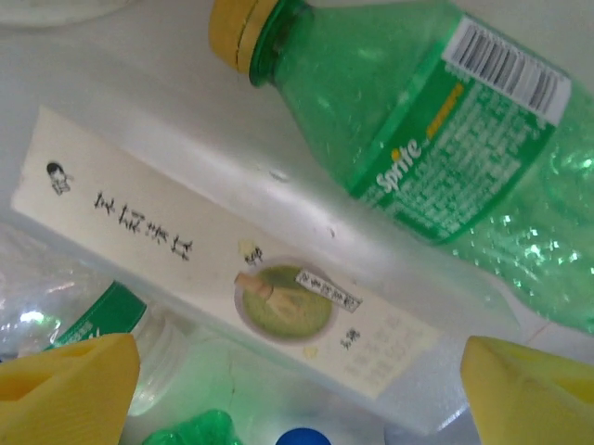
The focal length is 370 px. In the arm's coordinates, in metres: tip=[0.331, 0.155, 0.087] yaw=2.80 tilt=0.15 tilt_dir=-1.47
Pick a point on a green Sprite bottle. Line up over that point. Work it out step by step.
Green Sprite bottle: pixel (418, 139)
Spot straight below the gripper: (303, 321)
Gap right in the image ≈ 0.028 m
Gap up in the image ≈ 0.052 m
Image right, in the arm's axes = (cos(yaw), sin(yaw)) = (cos(2.80), sin(2.80)) = (-0.942, 0.335)
Image up, in the arm's axes = (-sin(yaw), cos(yaw)) = (-0.335, -0.942)
Move = gap right × image right + gap up × image up = 0.028 × (-0.942, 0.335) + 0.052 × (-0.335, -0.942) = (-0.044, -0.040) m
Target = tip + move = (0.331, 0.155) + (-0.044, -0.040) = (0.287, 0.115) m
Distance to move = √((-0.044)² + (-0.040)²) = 0.059 m
Lined up before the move (within 0.02 m)? 0.059 ≥ 0.02, so no
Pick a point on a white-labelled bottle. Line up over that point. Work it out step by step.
White-labelled bottle: pixel (223, 269)
Spot straight below the gripper: (303, 321)
Gap right in the image ≈ -0.023 m
Gap up in the image ≈ 0.016 m
Image right, in the arm's axes = (cos(yaw), sin(yaw)) = (cos(2.80), sin(2.80)) = (-0.942, 0.335)
Image up, in the arm's axes = (-sin(yaw), cos(yaw)) = (-0.335, -0.942)
Move = gap right × image right + gap up × image up = -0.023 × (-0.942, 0.335) + 0.016 × (-0.335, -0.942) = (0.016, -0.023) m
Target = tip + move = (0.331, 0.155) + (0.016, -0.023) = (0.347, 0.132) m
Distance to move = √(0.016² + (-0.023)²) = 0.028 m
Lined up before the move (within 0.02 m)? 0.028 ≥ 0.02, so no
